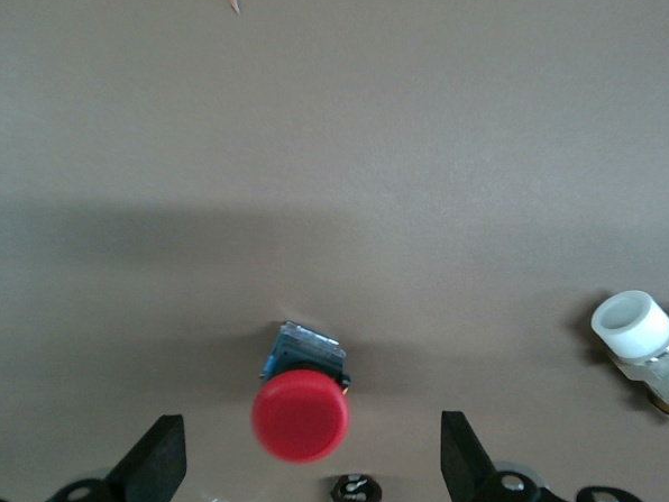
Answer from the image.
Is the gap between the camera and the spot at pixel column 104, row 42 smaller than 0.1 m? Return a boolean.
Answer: false
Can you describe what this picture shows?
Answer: A robot's black gripper fingers reach in from the bottom edge over a plain grey-beige surface holding a red push button with a switch body, a small round black item and a white cylindrical part at the right.
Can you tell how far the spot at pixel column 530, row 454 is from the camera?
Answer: 0.263 m
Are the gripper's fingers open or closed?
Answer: Open
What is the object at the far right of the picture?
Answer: A hollow white cylindrical part
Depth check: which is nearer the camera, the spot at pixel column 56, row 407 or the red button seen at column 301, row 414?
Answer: the red button seen at column 301, row 414
